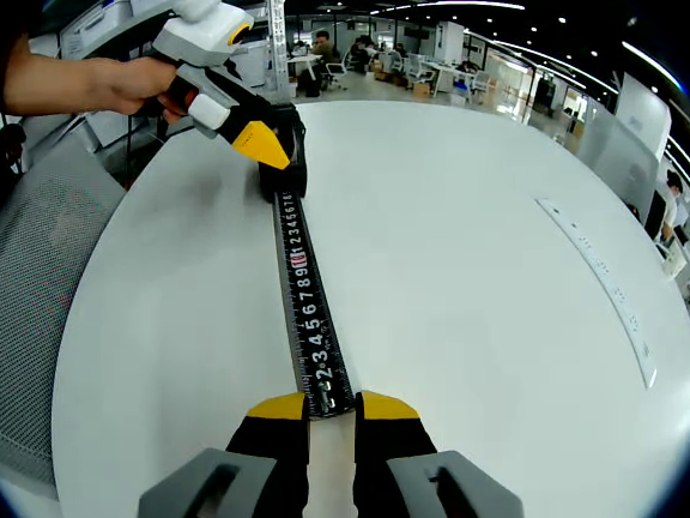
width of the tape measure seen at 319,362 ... 2.4 cm.
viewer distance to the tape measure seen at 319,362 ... 12.0 cm.
